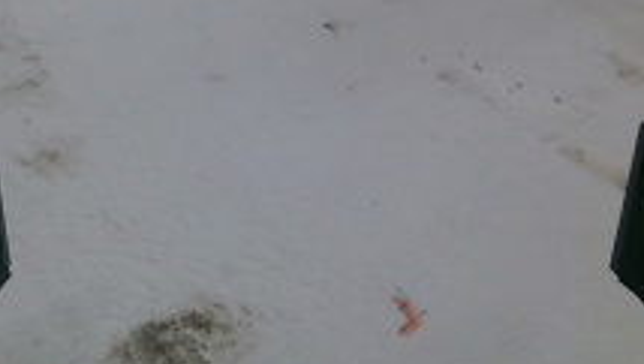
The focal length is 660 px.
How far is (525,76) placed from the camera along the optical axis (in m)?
0.252

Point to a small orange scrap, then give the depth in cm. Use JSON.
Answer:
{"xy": [410, 314], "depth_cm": 16.1}

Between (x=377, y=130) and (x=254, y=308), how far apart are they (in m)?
0.082

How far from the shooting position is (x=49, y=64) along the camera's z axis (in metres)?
0.215

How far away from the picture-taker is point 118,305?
149 mm

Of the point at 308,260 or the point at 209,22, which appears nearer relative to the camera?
the point at 308,260

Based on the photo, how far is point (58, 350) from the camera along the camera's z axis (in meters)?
0.138

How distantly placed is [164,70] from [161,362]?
115mm

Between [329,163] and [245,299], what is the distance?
5.7 cm

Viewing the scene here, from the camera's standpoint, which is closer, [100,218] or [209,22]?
[100,218]

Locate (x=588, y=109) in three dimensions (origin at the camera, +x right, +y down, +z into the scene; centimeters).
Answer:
(9.3, -2.6, 24.0)

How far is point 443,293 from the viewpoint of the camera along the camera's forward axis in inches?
6.59

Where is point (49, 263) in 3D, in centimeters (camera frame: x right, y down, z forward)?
(-6.6, 2.0, 15.4)

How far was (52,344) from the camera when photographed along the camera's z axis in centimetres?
13.8

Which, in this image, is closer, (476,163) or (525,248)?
(525,248)

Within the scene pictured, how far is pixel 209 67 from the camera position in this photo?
0.227 meters

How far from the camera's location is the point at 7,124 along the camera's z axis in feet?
0.621

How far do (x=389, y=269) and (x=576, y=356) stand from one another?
1.81 inches
